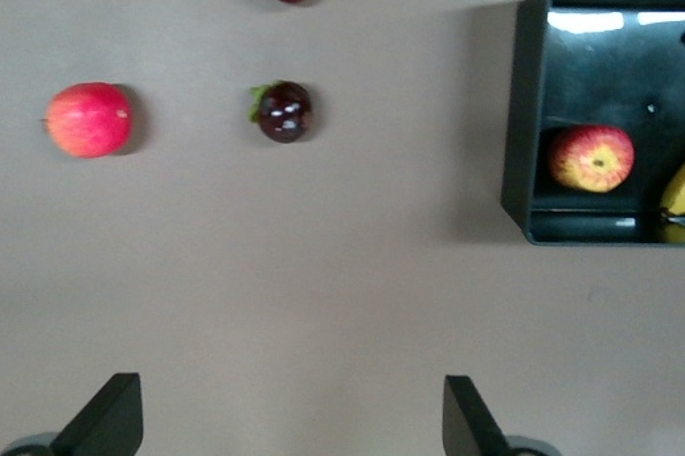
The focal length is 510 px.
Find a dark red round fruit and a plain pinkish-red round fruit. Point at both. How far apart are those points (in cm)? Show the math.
Dark red round fruit: pixel (283, 110), depth: about 50.0 cm
Plain pinkish-red round fruit: pixel (89, 119), depth: about 49.3 cm
Offset across the image: about 18.8 cm
Depth offset = 50.0 - 49.3 = 0.7 cm
Distance = sqrt(offset across the image^2 + depth offset^2) = sqrt(18.8^2 + 0.7^2) = 18.8 cm
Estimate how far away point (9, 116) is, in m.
0.56
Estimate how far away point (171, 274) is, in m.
0.60
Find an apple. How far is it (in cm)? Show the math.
Position in the image: (591, 159)
Edges: (591, 126), (591, 192)
Size in the image = 192 - 126 = 66 px
True size: about 6.4 cm
Distance = focal length * true size / size in the image = 510 * 6.4 / 66 = 49.5 cm
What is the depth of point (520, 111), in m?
0.50
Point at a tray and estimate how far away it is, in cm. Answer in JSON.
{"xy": [528, 123], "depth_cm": 47.1}
